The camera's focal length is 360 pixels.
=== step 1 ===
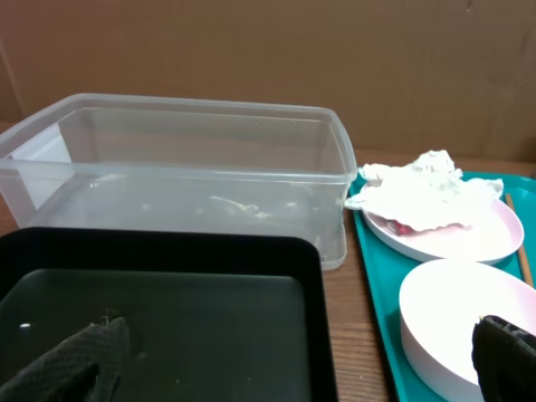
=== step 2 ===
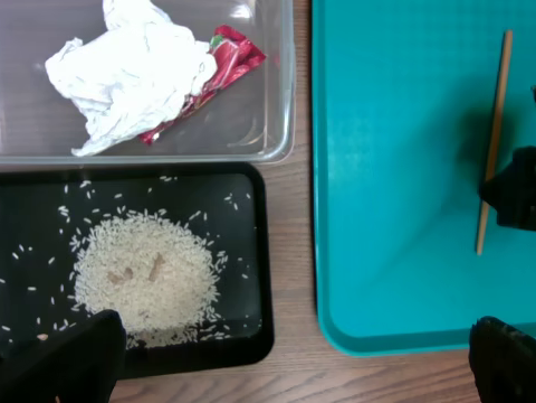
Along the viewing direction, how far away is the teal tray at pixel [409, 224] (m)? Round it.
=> It's 0.37 metres away.
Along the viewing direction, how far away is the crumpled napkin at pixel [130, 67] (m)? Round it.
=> The crumpled napkin at pixel [130, 67] sits about 0.32 metres away.
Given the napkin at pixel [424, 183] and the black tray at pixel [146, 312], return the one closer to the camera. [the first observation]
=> It looks like the black tray is nearer.
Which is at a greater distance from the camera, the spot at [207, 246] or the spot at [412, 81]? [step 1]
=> It would be the spot at [412, 81].
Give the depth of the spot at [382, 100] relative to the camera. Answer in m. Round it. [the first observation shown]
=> Maybe 0.57 metres.
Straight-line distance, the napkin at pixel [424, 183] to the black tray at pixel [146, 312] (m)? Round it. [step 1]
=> I'd say 0.32 metres.
